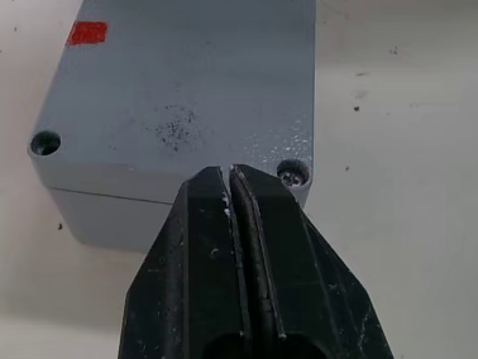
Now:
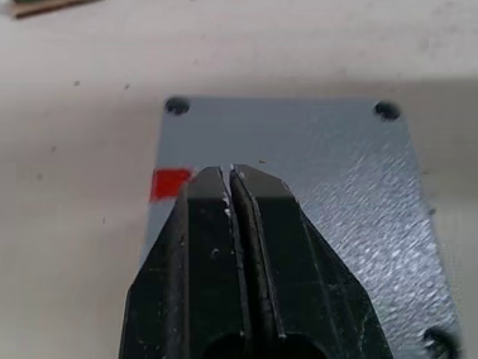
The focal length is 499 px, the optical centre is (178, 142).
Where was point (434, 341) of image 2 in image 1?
[291, 174]
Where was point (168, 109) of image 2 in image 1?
out of view
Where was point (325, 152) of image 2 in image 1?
[232, 19]
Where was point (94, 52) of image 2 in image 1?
out of view
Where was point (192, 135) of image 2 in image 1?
out of view
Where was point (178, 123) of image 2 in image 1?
out of view
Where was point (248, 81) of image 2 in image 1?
out of view
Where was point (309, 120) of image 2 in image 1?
out of view
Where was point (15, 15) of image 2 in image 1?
out of view
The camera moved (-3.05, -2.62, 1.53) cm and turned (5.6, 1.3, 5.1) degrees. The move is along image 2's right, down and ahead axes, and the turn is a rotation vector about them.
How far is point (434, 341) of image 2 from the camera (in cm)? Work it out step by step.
Same point in image 1: (291, 174)
Lens distortion: small
With the camera's turn undone = (291, 174) rotated by (-5.6, -1.3, -5.1) degrees = (285, 213)
Disparity in x = 285 − 434 = -149 px
Pixels from centre = 285 − 178 = 107 px
Depth = (focal length × move right − pixels from centre × move ahead) / disparity = (499 × (-3.05) − 107 × 1.53) / (-149) = (-1521.95 − 163.71) / (-149) = -1685.66 / (-149) = 11.3 cm
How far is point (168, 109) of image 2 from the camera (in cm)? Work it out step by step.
Same point in image 1: out of view, so can't triangulate
Depth by eye ≈ 15.1 cm
